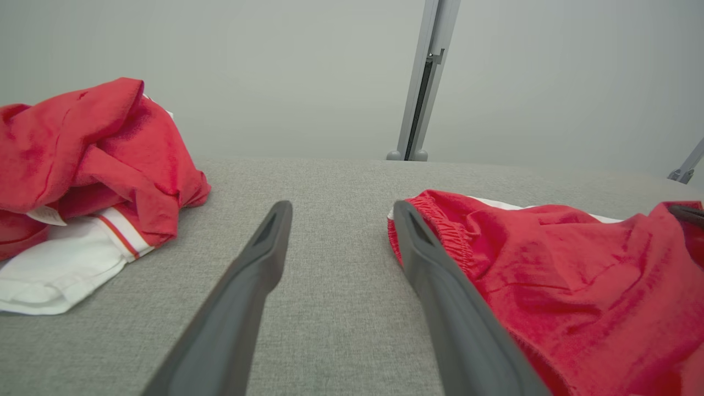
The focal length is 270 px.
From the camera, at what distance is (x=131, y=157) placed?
9.01 inches

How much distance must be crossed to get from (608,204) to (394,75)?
488 mm

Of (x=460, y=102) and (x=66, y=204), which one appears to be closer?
(x=66, y=204)

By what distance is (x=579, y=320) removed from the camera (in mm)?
164

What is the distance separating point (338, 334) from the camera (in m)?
0.174

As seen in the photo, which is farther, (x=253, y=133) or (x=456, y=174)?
(x=253, y=133)

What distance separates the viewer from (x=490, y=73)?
2.162 ft

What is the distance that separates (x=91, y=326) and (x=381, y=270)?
20.2cm

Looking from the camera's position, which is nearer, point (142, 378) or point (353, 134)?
point (142, 378)

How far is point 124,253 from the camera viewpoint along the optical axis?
20.1 cm

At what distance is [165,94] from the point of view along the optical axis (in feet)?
1.955

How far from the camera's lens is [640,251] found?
19.3 centimetres

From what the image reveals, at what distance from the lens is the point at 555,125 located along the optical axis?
74.8 centimetres

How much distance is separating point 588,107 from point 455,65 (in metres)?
0.426

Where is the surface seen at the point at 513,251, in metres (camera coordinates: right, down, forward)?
(0.105, 0.027, 0.174)

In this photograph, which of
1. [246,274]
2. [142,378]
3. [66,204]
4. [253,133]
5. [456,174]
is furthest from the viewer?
[253,133]

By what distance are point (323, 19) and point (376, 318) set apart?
60.9 cm

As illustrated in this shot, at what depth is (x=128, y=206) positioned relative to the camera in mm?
219

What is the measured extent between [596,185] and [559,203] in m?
0.133

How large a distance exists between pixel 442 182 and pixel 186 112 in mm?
611

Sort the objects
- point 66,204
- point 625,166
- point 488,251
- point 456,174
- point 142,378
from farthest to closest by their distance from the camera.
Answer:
point 625,166 → point 456,174 → point 66,204 → point 488,251 → point 142,378

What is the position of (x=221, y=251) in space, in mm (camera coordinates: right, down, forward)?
(-111, 34, 224)

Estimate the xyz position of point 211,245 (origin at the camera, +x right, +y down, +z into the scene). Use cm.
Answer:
(-12.1, 3.0, 22.8)
